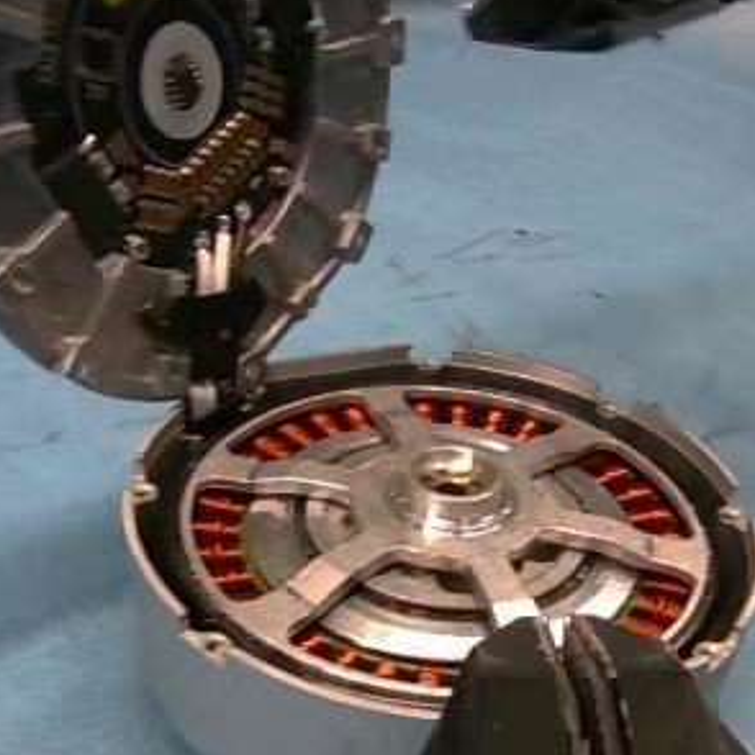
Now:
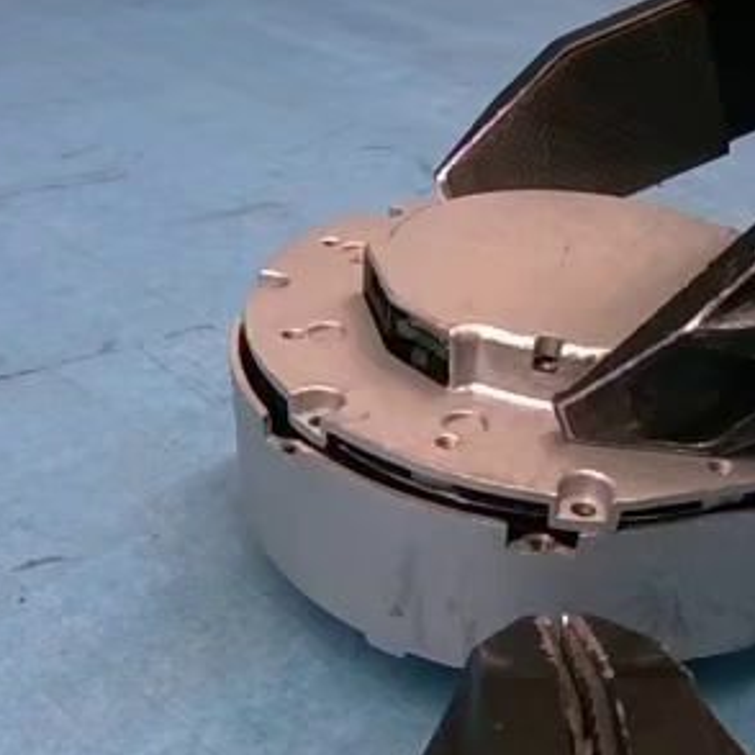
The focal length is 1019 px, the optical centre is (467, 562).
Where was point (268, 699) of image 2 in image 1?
out of view
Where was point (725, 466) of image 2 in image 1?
hidden
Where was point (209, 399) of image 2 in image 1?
hidden
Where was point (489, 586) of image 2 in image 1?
[371, 728]
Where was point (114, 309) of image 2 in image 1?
[68, 396]
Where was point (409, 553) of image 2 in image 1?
[298, 690]
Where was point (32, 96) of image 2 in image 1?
hidden
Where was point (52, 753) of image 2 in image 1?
out of view
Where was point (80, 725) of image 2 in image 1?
out of view
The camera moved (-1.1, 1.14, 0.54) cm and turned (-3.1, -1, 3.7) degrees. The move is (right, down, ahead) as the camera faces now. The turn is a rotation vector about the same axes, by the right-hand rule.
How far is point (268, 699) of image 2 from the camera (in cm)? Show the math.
Match in image 1: out of view, so can't triangulate
Depth by eye ≈ 13.7 cm
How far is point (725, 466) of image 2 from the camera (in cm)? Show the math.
Match in image 1: hidden, so can't triangulate
Depth by eye ≈ 11.9 cm
